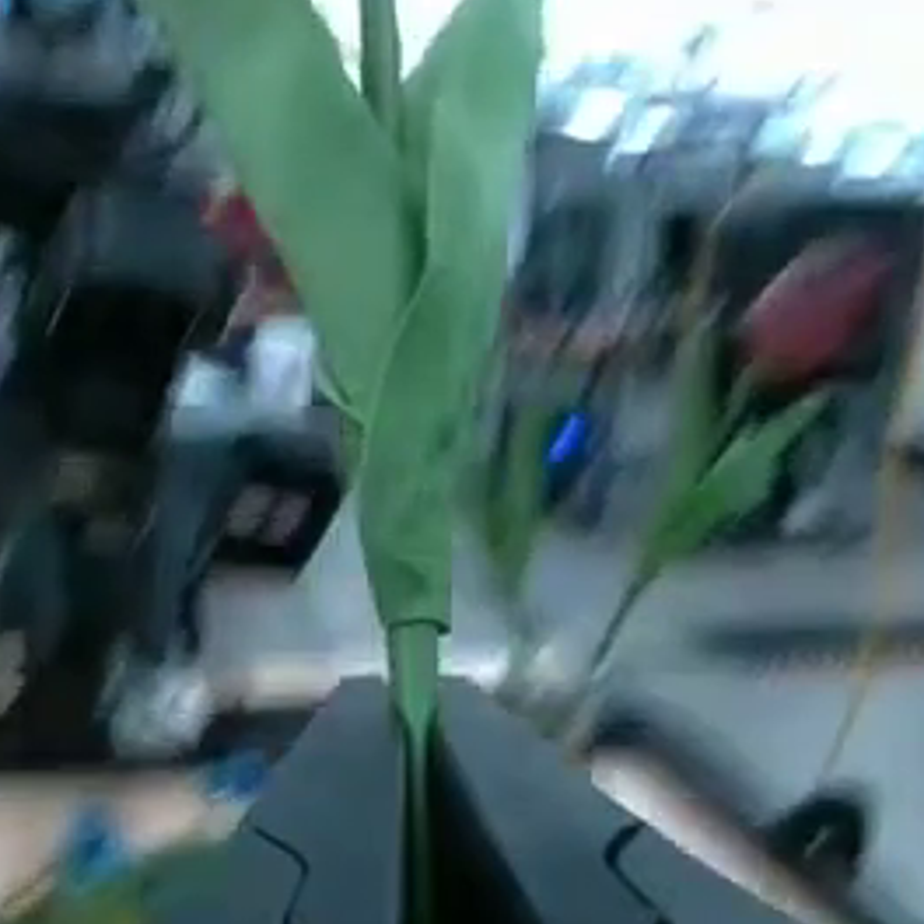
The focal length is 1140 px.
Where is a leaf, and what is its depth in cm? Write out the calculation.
Pixel: (309, 148)
Edge pixels: (233, 160), (359, 98)
Size in the image = sqrt((359 - 233)**2 + (160 - 98)**2) = 140 px
Physical size ~ 1.4 cm
Distance = focal length * physical size / size in the image = 1140 * 1.4 / 140 = 11.4 cm
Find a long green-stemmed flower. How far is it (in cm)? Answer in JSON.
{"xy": [379, 169], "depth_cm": 11.3}
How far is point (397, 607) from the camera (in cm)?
10.7
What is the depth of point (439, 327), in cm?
11.2
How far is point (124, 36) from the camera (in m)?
0.39
